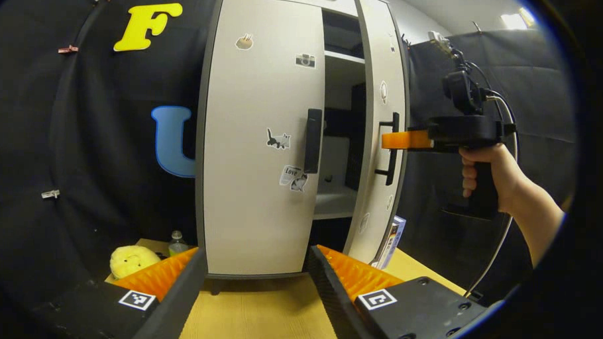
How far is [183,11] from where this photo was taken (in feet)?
1.840

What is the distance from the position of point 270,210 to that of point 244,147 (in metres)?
0.173

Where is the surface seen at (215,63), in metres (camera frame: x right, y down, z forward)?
(-0.169, -0.248, 0.359)

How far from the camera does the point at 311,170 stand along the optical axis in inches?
17.42

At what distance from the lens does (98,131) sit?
0.529 metres

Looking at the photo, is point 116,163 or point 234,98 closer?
point 234,98

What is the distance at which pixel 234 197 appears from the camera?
1.441 feet

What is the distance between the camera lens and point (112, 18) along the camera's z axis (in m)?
0.404

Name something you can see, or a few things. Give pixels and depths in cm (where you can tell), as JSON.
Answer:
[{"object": "flat box", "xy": [393, 234]}, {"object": "yellow plush toy", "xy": [131, 259], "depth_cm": 44.7}, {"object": "wooden table", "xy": [257, 334]}, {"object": "small bottle", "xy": [176, 240], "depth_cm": 53.3}]

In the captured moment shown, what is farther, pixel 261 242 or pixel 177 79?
pixel 177 79

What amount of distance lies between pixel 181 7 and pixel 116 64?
0.415m

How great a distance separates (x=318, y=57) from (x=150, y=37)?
72.5cm

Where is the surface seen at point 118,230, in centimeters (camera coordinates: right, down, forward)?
(-80.1, 35.3, 66.1)

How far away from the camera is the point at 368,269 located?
117 millimetres

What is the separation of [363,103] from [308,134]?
1.367ft

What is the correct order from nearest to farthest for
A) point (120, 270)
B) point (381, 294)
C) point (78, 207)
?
point (381, 294)
point (120, 270)
point (78, 207)

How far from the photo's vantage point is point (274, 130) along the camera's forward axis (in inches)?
17.01

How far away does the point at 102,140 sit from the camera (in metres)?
0.547
